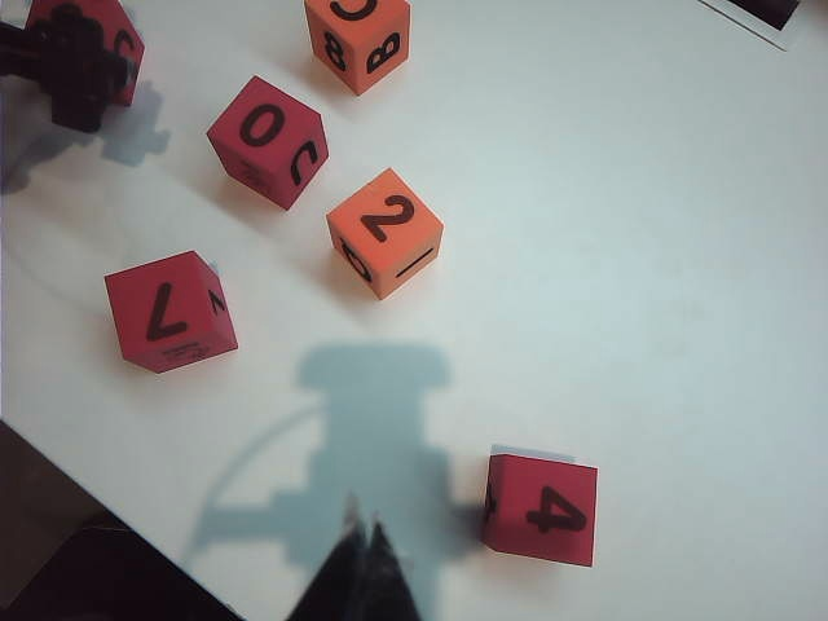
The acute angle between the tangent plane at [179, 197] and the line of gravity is 90°.
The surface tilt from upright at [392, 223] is 89°.
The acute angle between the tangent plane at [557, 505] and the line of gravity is 89°.
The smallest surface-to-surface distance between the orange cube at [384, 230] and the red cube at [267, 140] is 4.1 centimetres.
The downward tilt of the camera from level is 74°.
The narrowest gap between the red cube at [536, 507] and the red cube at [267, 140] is 20.7 centimetres.
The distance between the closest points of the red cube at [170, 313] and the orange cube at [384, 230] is 7.2 centimetres.
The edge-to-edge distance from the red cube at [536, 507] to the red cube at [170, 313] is 16.6 centimetres.
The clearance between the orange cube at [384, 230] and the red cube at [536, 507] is 11.6 centimetres.
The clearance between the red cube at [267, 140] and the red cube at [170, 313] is 6.2 centimetres.
